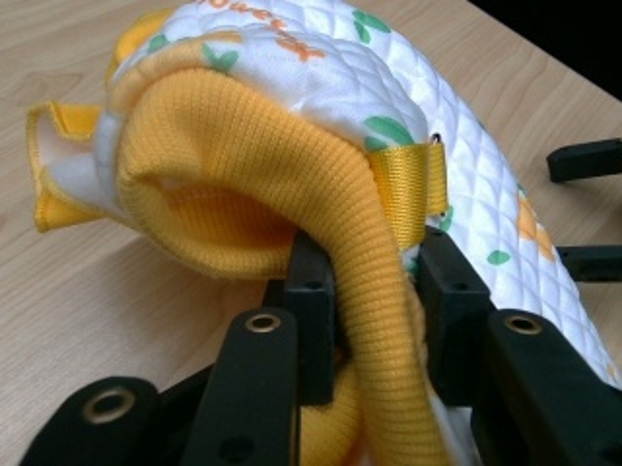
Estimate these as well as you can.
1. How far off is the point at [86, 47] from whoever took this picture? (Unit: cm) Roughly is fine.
It's 26 centimeters away.
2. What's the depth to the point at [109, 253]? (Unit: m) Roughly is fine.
It's 0.20 meters away.
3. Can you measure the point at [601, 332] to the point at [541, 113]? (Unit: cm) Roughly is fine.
Looks like 16 centimeters.
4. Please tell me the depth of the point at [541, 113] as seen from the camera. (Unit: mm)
Its depth is about 298 millimeters.
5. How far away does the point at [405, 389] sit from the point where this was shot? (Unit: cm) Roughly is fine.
The camera is 8 centimeters from the point at [405, 389].
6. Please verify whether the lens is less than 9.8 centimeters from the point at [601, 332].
No
